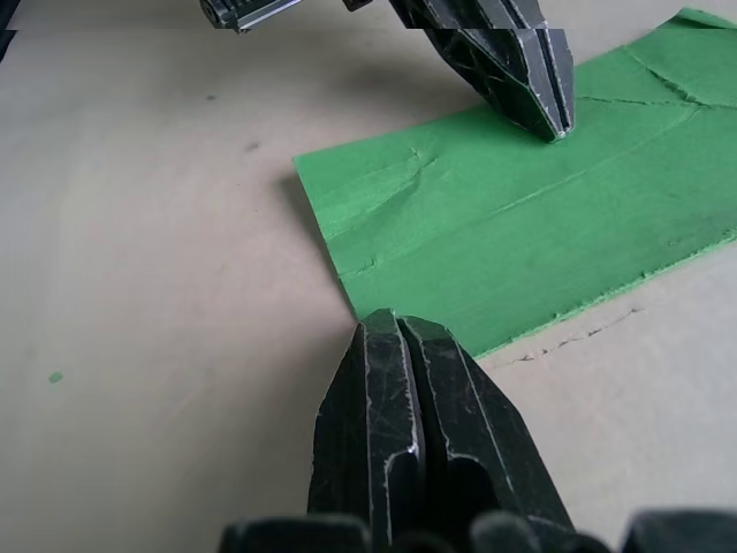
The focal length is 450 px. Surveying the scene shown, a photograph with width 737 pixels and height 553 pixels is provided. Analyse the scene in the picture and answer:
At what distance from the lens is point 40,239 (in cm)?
14.6

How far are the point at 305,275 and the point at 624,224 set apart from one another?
82 mm

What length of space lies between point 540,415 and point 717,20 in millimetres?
150

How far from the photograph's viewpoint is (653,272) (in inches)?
4.07

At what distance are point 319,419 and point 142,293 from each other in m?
0.083

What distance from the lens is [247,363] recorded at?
109 mm

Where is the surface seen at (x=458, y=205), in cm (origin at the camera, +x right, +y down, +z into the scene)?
(2.4, -1.9, 12.4)

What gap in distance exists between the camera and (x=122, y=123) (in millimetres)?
175

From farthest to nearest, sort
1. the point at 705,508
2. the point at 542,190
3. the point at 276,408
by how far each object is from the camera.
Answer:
the point at 542,190 → the point at 276,408 → the point at 705,508

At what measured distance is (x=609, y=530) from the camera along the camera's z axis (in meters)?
0.079

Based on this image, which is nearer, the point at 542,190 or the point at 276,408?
the point at 276,408

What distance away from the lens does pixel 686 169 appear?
0.385 ft

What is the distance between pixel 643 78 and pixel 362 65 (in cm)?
9.4

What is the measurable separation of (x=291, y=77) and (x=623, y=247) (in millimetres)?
129

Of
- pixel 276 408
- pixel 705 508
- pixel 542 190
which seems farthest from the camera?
pixel 542 190

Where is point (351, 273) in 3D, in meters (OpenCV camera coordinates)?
(-0.005, 0.000, 0.118)

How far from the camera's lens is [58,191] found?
159 millimetres

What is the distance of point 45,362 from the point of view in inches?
4.62

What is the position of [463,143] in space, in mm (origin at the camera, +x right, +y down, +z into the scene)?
(28, -39, 135)

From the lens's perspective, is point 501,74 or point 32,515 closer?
point 32,515

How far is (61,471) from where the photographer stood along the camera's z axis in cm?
10.0

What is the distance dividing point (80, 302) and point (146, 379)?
3.7 centimetres
